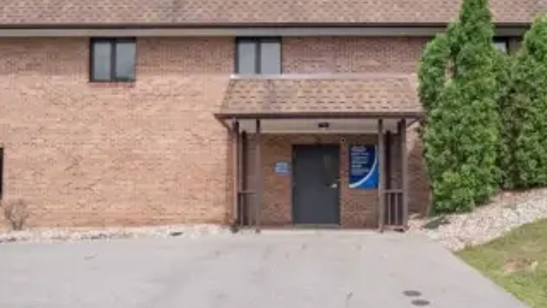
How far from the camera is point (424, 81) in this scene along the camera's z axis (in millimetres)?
15732

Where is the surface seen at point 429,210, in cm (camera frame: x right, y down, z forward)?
(382, 139, 1653)

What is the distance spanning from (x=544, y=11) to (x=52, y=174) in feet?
44.7

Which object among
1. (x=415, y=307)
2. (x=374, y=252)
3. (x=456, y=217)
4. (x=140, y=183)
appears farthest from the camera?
(x=140, y=183)

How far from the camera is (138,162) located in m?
17.8

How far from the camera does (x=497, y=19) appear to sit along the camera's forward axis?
17.6 m

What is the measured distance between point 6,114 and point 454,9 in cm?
1223

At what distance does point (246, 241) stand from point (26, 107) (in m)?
8.06

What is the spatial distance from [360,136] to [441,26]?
11.6ft

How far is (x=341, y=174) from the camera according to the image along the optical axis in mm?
17752

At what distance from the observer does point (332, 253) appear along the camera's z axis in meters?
11.7

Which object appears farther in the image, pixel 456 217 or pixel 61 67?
pixel 61 67

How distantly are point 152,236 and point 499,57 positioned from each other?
899cm

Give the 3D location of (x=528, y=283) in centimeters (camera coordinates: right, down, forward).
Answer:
(320, 162, 840)

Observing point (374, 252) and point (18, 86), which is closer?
point (374, 252)

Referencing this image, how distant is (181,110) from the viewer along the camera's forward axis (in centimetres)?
1794

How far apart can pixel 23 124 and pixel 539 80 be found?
42.6 ft

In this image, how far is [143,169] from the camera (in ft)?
58.3

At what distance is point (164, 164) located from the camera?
1776 centimetres

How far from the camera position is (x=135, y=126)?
17.9m

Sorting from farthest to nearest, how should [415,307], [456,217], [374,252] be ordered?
[456,217] > [374,252] > [415,307]

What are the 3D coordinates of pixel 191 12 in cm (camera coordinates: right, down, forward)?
(-215, -372, 1803)

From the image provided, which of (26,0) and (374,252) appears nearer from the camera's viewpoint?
(374,252)
